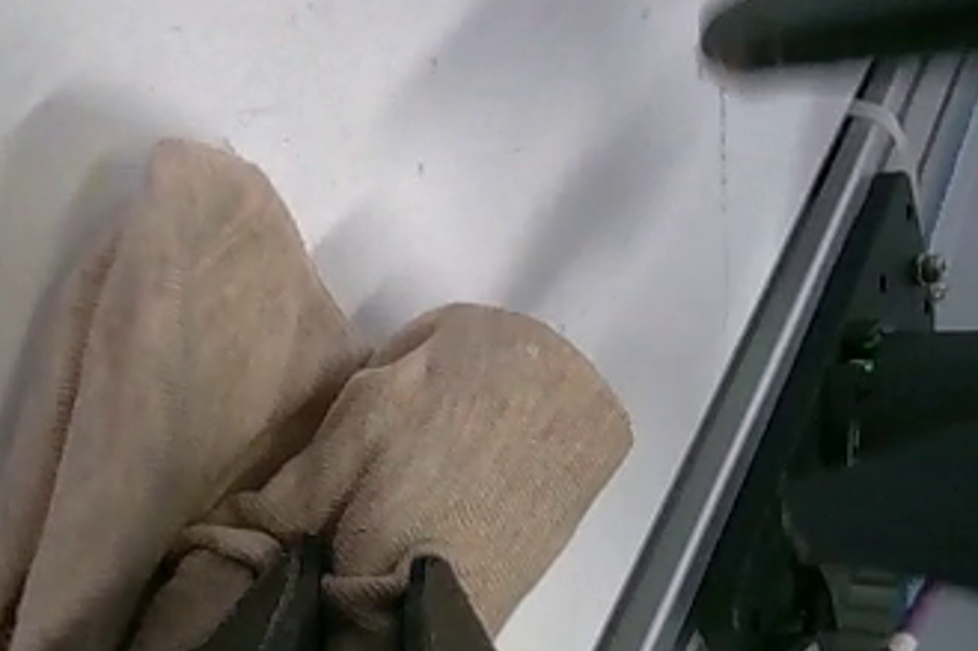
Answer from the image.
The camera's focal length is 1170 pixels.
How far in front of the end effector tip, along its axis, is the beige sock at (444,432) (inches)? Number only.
0.5
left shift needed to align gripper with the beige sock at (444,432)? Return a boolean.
False
